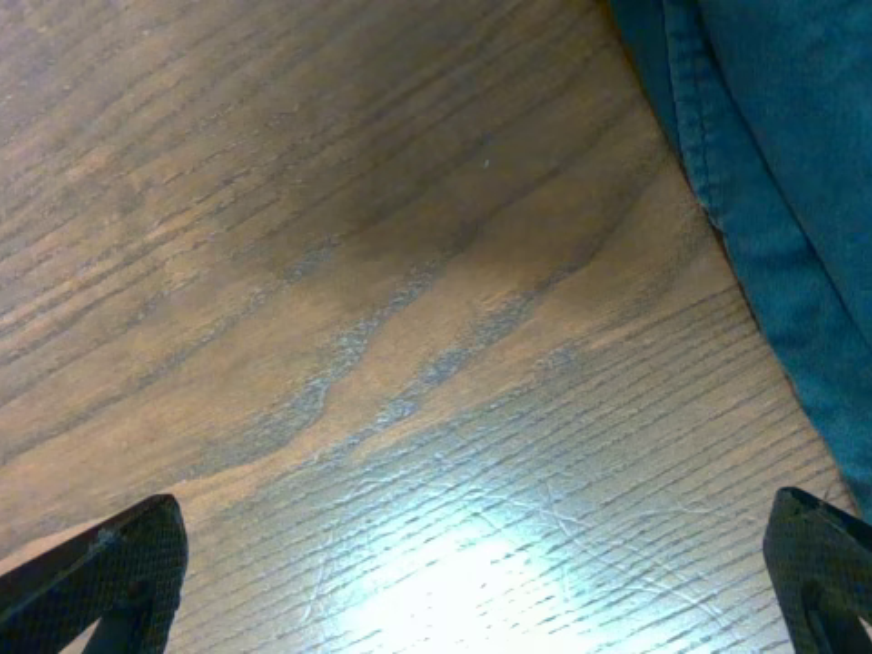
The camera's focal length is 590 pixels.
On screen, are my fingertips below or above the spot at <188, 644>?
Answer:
above
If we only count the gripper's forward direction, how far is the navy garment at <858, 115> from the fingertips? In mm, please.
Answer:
92 mm
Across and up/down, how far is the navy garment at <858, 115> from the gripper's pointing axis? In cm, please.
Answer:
right by 10.1 cm, then up by 5.7 cm
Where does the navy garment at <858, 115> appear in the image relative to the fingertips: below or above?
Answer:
above
